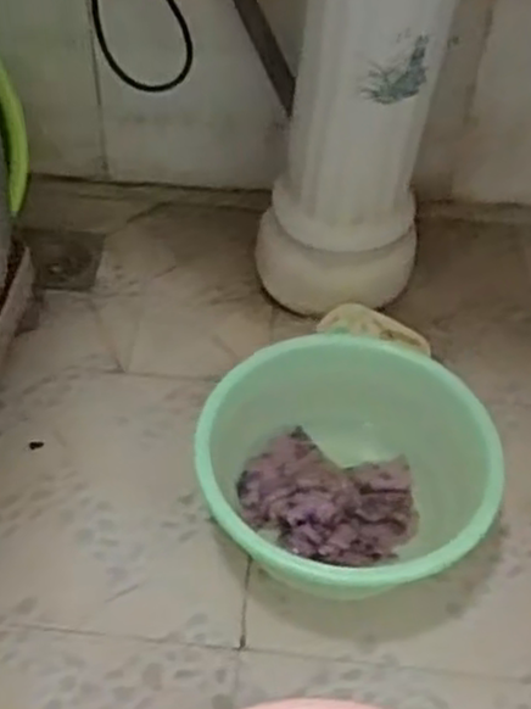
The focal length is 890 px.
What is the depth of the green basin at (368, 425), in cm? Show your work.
Edge pixels: (193, 463), (505, 463)
Physical span ≈ 28.4 cm
Span in the image = 505 - 193 = 312 px
Distance = focal length × physical span / span in the image = 890 × 28.4 / 312 = 81.0 cm
